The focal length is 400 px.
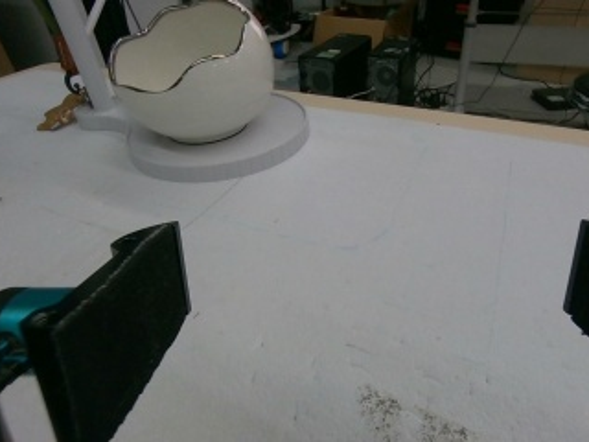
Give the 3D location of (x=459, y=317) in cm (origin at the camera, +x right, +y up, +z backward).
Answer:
(8.7, -5.1, -20.3)

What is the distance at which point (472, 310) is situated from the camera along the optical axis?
0.206 m

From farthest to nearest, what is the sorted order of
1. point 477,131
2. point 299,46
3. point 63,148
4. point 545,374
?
1. point 299,46
2. point 63,148
3. point 477,131
4. point 545,374

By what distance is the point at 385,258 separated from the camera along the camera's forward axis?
0.243 m

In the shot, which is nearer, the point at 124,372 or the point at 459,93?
the point at 124,372

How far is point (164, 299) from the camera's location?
0.079 metres

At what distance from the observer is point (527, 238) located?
24.6cm

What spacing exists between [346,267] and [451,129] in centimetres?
21.0

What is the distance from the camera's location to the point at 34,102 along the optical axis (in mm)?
515

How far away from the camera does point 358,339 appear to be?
0.200 metres

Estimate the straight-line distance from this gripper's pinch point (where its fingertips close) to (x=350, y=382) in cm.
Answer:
9.9

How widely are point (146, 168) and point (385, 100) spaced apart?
156.4 cm

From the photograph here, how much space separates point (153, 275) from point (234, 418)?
12.5 centimetres

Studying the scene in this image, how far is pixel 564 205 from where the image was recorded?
26.8cm

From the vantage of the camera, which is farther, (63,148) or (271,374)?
(63,148)

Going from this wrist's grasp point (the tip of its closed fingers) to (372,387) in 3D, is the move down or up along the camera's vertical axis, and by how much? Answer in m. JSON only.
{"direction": "down", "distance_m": 0.069}

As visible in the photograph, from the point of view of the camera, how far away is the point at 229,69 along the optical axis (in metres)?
0.300

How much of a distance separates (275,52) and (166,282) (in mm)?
3062

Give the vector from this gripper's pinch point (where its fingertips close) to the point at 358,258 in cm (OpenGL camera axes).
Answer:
(2.0, -1.7, -13.5)

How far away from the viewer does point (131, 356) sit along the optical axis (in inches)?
2.71

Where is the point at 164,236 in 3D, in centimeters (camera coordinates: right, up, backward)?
(-2.5, -0.3, -8.1)

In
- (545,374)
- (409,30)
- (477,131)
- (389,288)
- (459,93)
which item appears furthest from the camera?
(409,30)

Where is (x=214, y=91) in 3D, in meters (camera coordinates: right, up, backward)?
(-0.058, 0.096, -0.302)

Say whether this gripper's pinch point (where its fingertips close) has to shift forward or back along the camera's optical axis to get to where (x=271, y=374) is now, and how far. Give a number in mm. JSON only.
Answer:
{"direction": "forward", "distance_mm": 79}

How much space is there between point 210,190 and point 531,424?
0.256 metres

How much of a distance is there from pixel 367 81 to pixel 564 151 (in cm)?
158.7
